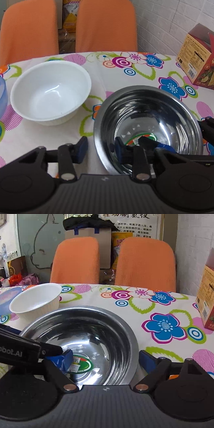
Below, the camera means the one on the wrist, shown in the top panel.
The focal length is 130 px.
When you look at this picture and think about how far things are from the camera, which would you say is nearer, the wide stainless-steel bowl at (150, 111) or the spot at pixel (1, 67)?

Should be the wide stainless-steel bowl at (150, 111).

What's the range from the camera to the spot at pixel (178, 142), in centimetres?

Its depth is about 16 cm.

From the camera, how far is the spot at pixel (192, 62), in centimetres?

It's 28 cm away.

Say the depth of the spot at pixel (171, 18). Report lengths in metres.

The spot at pixel (171, 18) sits about 0.52 m away.

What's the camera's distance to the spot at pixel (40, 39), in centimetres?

Looks like 52 cm.

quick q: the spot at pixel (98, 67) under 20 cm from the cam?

nope

